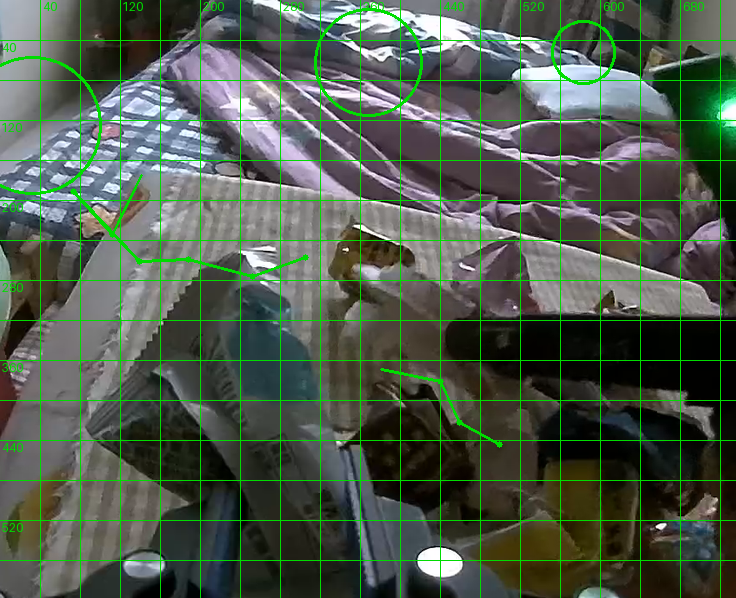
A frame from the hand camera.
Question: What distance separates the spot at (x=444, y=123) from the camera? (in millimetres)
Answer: 1247 mm from the camera.

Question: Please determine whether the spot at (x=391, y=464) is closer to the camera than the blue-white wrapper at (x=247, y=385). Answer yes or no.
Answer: no

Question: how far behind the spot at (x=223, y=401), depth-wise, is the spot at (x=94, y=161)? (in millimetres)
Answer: Just about 834 mm.

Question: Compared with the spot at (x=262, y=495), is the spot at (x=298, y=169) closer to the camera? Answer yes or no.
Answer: no

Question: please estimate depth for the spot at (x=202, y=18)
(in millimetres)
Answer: That's 1530 mm.

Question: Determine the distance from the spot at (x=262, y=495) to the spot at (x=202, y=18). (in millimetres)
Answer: Best guess: 1805 mm.

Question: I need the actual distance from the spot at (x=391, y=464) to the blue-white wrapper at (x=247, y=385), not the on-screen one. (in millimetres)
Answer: Best guess: 119 mm.

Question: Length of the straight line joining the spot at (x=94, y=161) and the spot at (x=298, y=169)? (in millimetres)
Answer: I get 418 mm.

